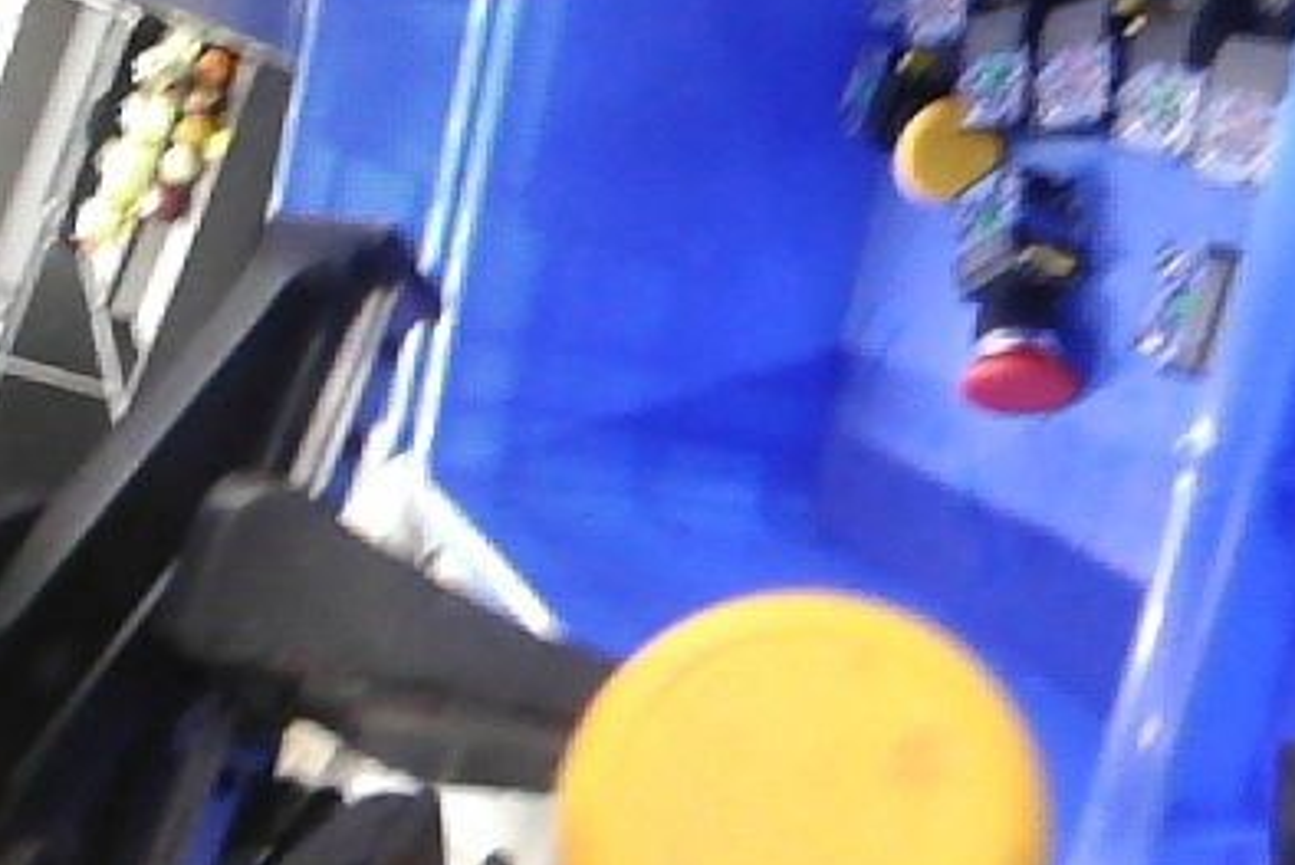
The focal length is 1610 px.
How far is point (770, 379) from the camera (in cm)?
64.7
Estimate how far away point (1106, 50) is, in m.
0.492
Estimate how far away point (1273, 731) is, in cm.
22.3
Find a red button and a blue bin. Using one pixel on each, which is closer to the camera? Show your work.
Red button: pixel (1027, 379), depth: about 51.2 cm
Blue bin: pixel (685, 396), depth: about 63.1 cm
Comparison: 51.2 < 63.1
Closer to the camera: red button
